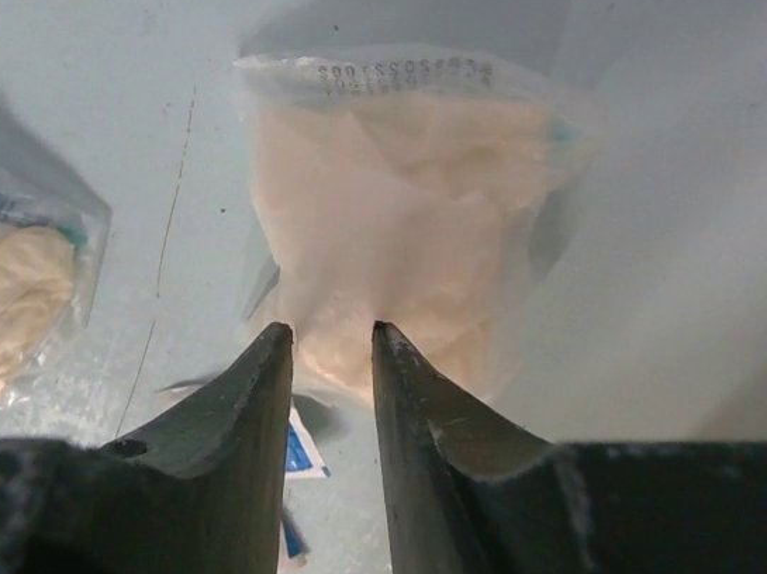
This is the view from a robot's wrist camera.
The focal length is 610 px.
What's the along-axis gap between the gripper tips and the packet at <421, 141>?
~3.3cm

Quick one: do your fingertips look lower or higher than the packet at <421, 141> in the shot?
Lower

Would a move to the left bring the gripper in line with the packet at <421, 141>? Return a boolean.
False

